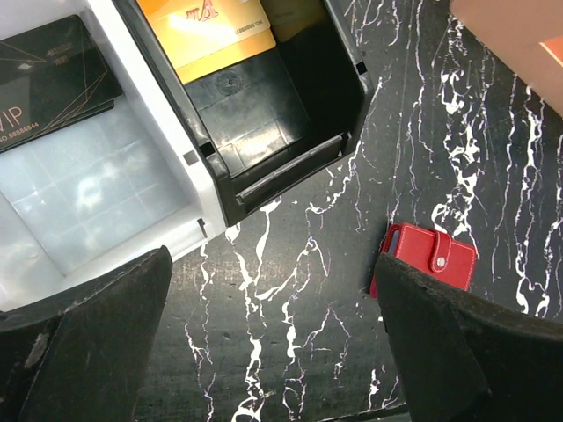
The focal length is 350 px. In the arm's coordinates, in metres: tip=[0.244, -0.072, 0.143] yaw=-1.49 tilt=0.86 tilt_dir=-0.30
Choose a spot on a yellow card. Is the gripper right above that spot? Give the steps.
Yellow card: at (192, 30)
Spot straight below the gripper: (220, 230)
Gap right in the image ≈ -0.013 m
Gap up in the image ≈ 0.139 m
Image right, in the arm's axes = (cos(yaw), sin(yaw)) = (cos(-1.49), sin(-1.49)) = (0.081, -0.997)
Image up, in the arm's axes = (-sin(yaw), cos(yaw)) = (0.997, 0.081)
Move = gap right · image right + gap up · image up = -0.013 · (0.081, -0.997) + 0.139 · (0.997, 0.081) = (0.138, 0.024) m
Target = tip + move = (0.244, -0.072) + (0.138, 0.024) = (0.382, -0.048) m
Distance to move = √(0.138² + 0.024²) = 0.140 m
Lined up (within 0.02 m)? 0.140 ≥ 0.02, so no
